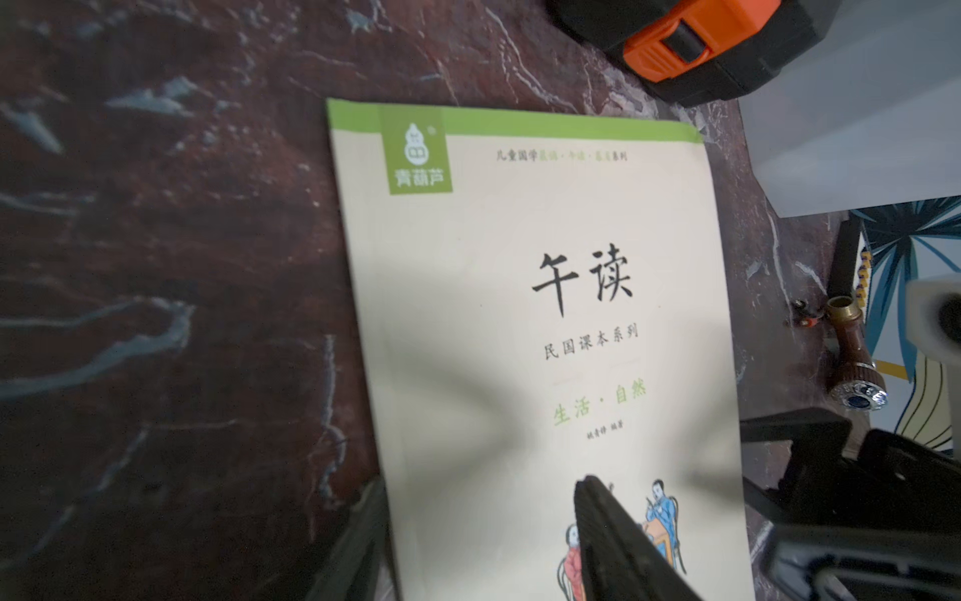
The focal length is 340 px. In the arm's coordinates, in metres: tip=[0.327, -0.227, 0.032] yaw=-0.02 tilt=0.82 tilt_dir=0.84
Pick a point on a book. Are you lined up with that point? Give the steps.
Book: at (532, 228)
Where the gripper would land, going straight down: (459, 477)
Offset right in the image ≈ 0.024 m
Offset up in the image ≈ 0.076 m
Image right, in the arm's axes = (cos(yaw), sin(yaw)) = (cos(-0.02), sin(-0.02)) = (1.000, -0.020)
Image up, in the arm's axes = (-sin(yaw), cos(yaw)) = (0.020, 1.000)
Move = offset right × image right + offset up × image up = 0.024 × (1.000, -0.020) + 0.076 × (0.020, 1.000) = (0.026, 0.076) m
Goal = tip + move = (0.327, -0.227) + (0.026, 0.076) = (0.353, -0.151) m
Length of the move = √(0.026² + 0.076²) = 0.080 m
Lined up (within 0.02 m)? 0.080 ≥ 0.02, so no
